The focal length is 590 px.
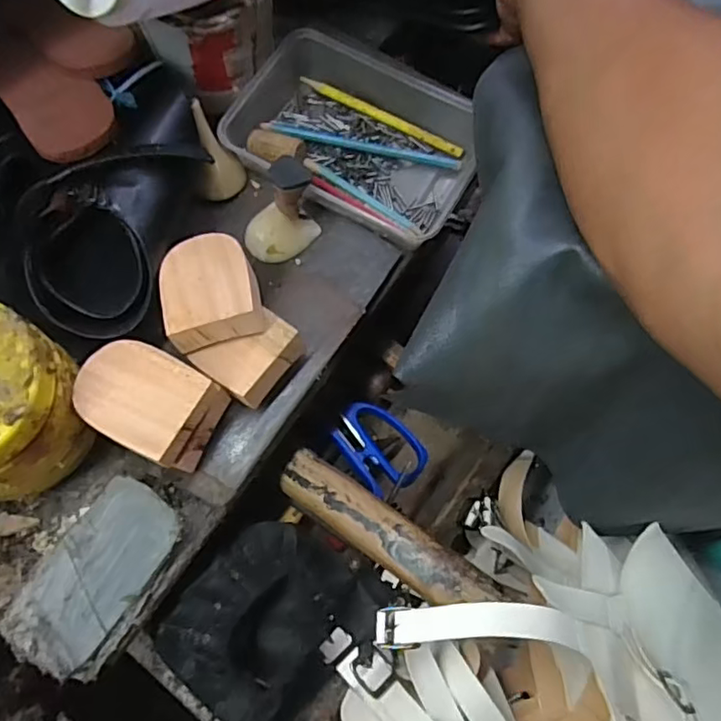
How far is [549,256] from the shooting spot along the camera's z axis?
0.953ft

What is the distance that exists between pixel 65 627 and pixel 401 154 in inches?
14.79

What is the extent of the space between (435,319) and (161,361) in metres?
0.156

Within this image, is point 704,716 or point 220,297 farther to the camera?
point 704,716

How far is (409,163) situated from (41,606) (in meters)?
0.375

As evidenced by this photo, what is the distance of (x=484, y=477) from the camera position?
45.5cm

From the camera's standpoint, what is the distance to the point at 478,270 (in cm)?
30.8

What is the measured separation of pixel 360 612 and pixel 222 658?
0.322 feet

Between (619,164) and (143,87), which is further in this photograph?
(143,87)

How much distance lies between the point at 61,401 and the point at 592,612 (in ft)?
1.130

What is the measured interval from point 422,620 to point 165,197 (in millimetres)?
307

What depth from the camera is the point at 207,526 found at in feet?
1.189

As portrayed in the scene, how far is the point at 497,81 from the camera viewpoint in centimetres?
37.4

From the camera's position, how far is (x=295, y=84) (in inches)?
18.29

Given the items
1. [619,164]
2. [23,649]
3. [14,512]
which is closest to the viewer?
[619,164]

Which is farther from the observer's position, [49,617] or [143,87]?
[143,87]

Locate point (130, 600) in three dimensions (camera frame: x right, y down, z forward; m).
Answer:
(-0.131, 0.137, 0.335)

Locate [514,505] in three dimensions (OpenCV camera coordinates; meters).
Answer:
(0.115, 0.109, 0.439)

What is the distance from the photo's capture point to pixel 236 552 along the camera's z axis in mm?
392

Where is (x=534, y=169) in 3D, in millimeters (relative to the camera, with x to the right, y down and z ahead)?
(93, -102, 315)

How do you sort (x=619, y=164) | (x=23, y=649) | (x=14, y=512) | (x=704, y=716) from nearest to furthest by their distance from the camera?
(x=619, y=164) → (x=23, y=649) → (x=14, y=512) → (x=704, y=716)

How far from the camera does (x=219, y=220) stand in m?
0.440

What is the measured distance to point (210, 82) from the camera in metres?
0.414
